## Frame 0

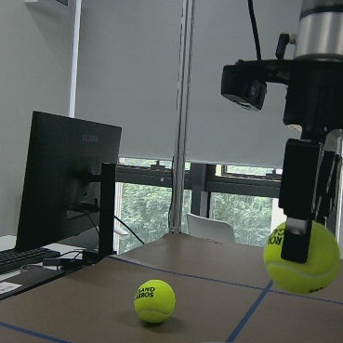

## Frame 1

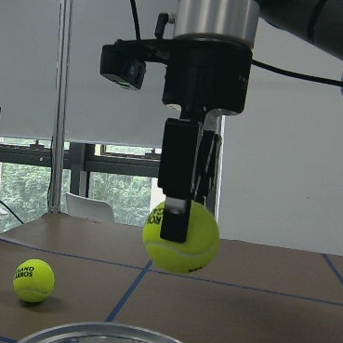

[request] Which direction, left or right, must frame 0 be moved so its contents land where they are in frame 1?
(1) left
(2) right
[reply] 1
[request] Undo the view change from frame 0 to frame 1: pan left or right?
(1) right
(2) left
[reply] 2
